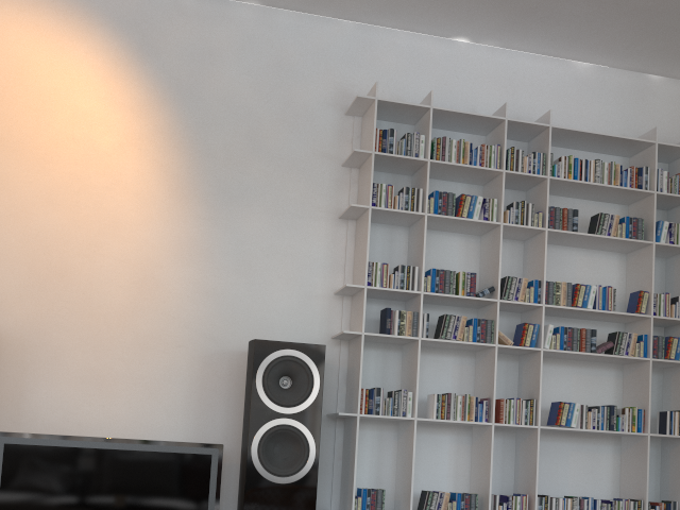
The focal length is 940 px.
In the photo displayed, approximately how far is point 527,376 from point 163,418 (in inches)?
60.9

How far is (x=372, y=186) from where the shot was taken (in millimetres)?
3869

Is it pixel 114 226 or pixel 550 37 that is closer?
pixel 114 226

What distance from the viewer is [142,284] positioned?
3.81m

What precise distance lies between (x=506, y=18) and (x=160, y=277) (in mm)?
1815

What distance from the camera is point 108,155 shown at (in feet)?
12.7

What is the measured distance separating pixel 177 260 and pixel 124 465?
865mm

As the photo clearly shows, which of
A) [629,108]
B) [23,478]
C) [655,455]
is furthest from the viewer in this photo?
[629,108]

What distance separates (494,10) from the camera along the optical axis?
4.04 m

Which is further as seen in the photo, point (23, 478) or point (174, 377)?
point (174, 377)

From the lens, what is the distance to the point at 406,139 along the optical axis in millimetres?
3962

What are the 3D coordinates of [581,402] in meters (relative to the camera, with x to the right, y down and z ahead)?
(1.09, 0.66, 4.14)

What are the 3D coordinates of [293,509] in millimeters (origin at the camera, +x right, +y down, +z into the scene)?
(-175, 951, 3447)

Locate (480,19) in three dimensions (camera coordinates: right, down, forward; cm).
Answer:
(60, -99, 413)

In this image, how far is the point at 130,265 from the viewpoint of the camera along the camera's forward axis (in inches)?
150

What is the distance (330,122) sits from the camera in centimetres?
412

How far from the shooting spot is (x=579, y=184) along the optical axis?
4113mm

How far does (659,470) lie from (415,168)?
1762mm

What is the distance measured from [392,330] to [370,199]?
1.77 feet

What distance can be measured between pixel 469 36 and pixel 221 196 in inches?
52.3

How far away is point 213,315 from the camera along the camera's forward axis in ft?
12.6

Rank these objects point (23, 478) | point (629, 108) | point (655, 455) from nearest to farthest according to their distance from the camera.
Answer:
point (23, 478), point (655, 455), point (629, 108)
